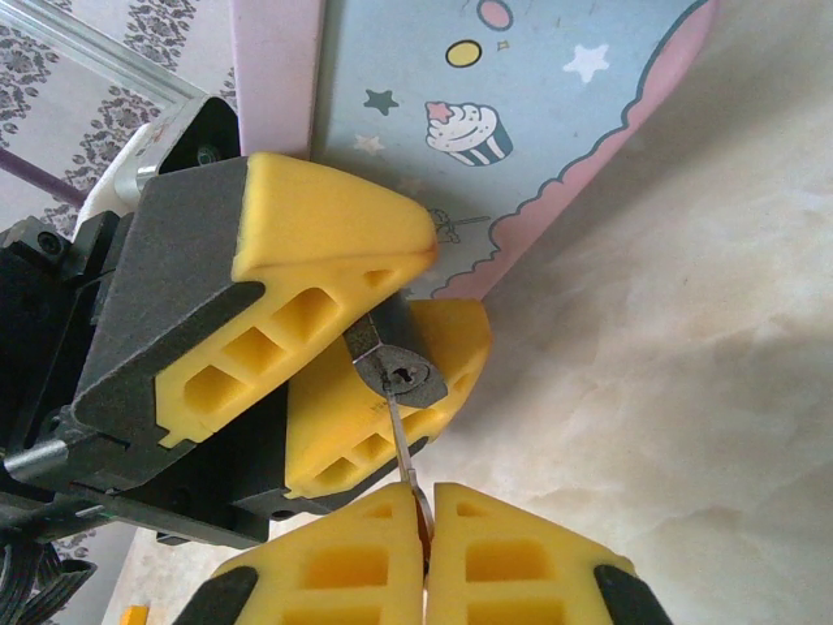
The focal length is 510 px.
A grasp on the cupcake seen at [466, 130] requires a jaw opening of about 16 millimeters.
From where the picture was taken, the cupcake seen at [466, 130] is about 106 millimeters away.
